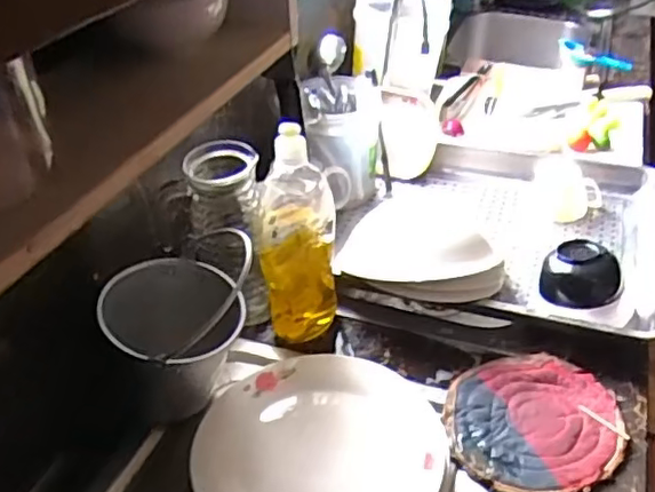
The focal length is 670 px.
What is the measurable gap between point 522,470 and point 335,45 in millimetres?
699

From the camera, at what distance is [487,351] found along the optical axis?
2.656 ft

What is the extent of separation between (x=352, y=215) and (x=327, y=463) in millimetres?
498

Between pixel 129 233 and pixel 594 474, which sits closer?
pixel 594 474

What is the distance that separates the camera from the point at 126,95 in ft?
2.170

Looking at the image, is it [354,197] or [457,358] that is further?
[354,197]

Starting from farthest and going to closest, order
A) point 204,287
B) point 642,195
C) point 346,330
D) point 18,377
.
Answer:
point 642,195, point 346,330, point 204,287, point 18,377

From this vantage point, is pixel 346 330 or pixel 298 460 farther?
pixel 346 330

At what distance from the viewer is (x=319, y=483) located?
0.632 meters

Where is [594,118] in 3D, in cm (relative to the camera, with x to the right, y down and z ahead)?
(49.0, -23.2, 120.0)

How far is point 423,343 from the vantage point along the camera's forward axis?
32.44 inches

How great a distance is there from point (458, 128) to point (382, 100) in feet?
0.598

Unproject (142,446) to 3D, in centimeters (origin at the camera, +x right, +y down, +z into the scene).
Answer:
(-18.9, 20.7, 70.1)

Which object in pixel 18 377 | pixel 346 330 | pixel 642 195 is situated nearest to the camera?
pixel 18 377

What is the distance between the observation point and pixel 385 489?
62.6 cm

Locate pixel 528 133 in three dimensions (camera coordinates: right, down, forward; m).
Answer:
(0.370, -0.206, 1.212)

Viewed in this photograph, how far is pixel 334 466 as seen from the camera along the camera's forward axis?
64.7 cm

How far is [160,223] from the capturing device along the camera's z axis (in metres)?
0.778

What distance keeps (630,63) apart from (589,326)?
91.8cm

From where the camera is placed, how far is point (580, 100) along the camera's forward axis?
1.281 metres

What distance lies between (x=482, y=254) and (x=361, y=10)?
1.861 ft

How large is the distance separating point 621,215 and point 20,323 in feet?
2.725

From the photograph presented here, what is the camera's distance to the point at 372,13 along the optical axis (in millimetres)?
1174
